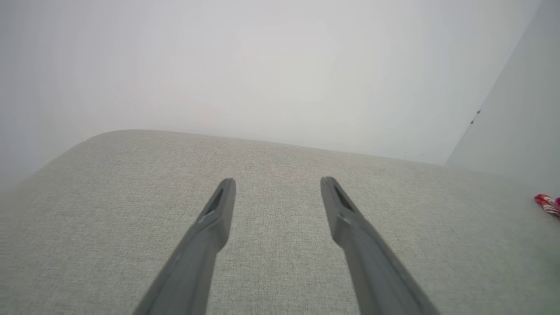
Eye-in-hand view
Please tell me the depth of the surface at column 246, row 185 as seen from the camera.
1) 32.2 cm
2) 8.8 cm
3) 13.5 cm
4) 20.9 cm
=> 1
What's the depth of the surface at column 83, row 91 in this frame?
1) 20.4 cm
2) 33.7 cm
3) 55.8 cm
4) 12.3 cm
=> 3
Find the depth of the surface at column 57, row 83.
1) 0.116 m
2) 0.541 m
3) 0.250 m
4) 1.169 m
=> 2
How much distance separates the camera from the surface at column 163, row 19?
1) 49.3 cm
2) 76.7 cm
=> 1
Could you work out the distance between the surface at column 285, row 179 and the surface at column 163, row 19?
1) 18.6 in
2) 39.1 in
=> 1
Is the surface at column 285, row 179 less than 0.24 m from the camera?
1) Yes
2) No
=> 2
